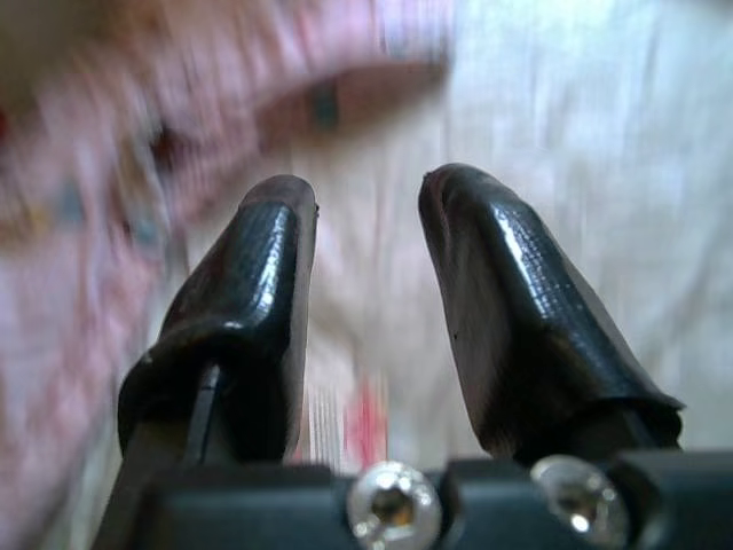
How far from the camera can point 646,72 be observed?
57.7 centimetres

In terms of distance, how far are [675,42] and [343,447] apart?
0.66 m

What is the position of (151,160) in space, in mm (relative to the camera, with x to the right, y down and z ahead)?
(-233, -118, 507)

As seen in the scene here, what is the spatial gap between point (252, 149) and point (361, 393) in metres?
0.35

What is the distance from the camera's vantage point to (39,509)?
365mm

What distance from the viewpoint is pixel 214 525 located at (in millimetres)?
47

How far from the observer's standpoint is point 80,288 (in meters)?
0.45

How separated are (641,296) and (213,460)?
43.0 cm

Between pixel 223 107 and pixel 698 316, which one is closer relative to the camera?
pixel 698 316

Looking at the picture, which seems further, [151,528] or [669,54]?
[669,54]

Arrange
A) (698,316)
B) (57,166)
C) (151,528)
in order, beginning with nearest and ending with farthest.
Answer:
1. (151,528)
2. (698,316)
3. (57,166)

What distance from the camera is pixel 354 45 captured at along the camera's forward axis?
1.959 feet

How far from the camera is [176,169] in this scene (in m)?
0.52

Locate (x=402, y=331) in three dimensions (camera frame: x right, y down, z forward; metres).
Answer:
(0.034, 0.056, 0.409)

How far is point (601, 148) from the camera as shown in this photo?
0.51 metres

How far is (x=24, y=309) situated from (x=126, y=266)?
0.09 metres

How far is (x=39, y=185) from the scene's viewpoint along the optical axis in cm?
49.7

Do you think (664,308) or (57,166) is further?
(57,166)

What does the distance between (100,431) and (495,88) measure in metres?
0.58

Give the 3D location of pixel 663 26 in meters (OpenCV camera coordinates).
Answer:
(0.409, -0.328, 0.625)

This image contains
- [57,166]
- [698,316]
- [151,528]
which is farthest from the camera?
[57,166]

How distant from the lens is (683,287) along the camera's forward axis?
0.40 metres

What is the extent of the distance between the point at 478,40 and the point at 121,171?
50.6 cm
